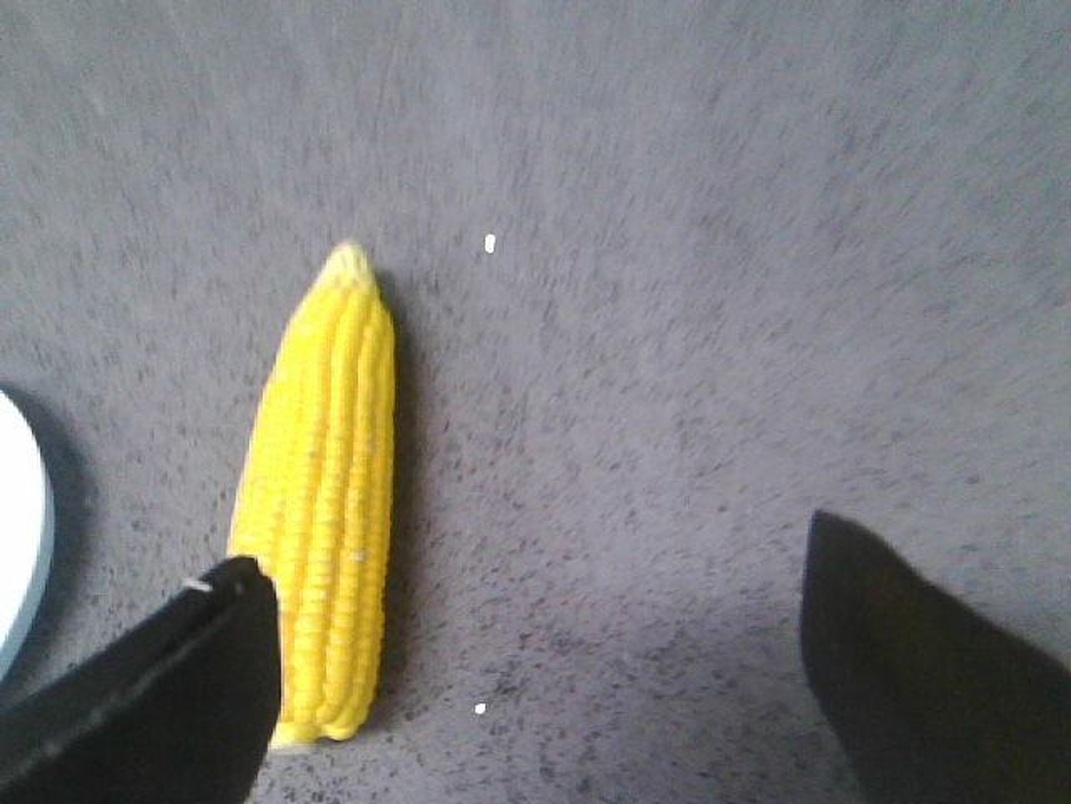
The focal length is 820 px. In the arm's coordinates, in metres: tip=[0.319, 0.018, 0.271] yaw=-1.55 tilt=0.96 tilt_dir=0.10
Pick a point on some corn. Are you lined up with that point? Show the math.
Corn: pixel (322, 486)
Where the gripper would land if it went straight down: (622, 786)
Offset right in the image ≈ -0.083 m
Offset up in the image ≈ 0.079 m
Image right, in the arm's axes = (cos(yaw), sin(yaw)) = (cos(-1.55), sin(-1.55)) = (0.021, -1.000)
Image up, in the arm's axes = (-sin(yaw), cos(yaw)) = (1.000, 0.021)
Move = offset right × image right + offset up × image up = -0.083 × (0.021, -1.000) + 0.079 × (1.000, 0.021) = (0.077, 0.085) m
Goal = tip + move = (0.319, 0.018) + (0.077, 0.085) = (0.396, 0.103) m
Length of the move = √(0.077² + 0.085²) = 0.115 m
Lined up (within 0.02 m)? 0.115 ≥ 0.02, so no
